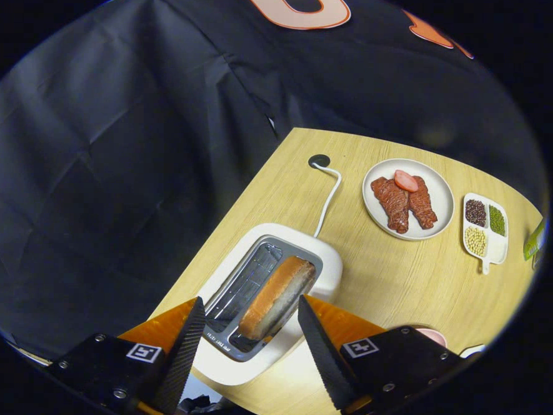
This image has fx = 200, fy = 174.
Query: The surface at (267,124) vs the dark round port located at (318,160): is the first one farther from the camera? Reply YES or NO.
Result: YES
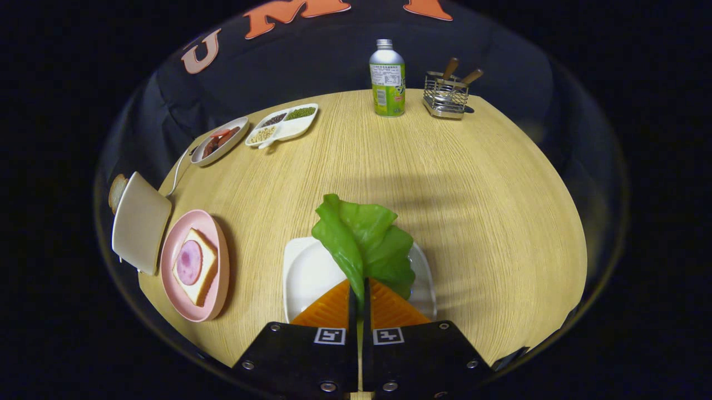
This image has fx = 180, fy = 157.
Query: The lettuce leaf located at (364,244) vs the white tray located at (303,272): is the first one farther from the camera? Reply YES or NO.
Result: NO
